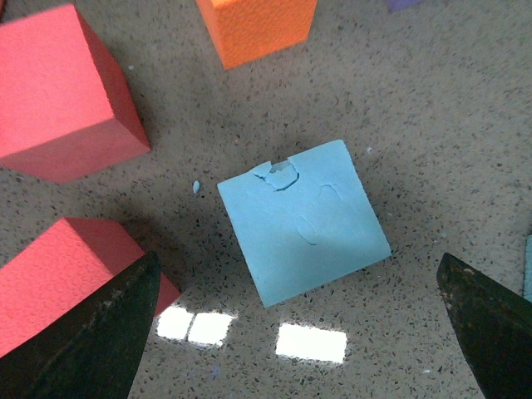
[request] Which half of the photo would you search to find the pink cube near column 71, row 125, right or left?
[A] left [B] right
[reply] A
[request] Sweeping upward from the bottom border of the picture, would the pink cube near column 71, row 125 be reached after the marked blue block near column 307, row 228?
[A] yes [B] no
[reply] A
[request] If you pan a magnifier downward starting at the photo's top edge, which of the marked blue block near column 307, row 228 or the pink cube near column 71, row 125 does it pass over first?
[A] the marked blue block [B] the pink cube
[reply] B
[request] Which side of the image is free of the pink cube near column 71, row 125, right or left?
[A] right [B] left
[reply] A
